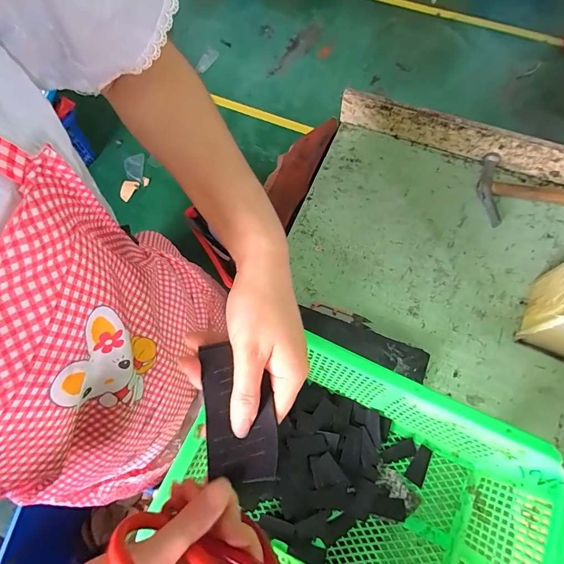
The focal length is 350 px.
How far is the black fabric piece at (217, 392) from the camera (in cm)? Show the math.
Endpoints: (225, 342), (237, 488)
Physical size ≈ 10.0 cm
Size in the image = √((237 - 225)² + (488 - 342)²) = 146 px
Depth = focal length × physical size / size in the image = 350 × 10.0 / 146 = 24.0 cm
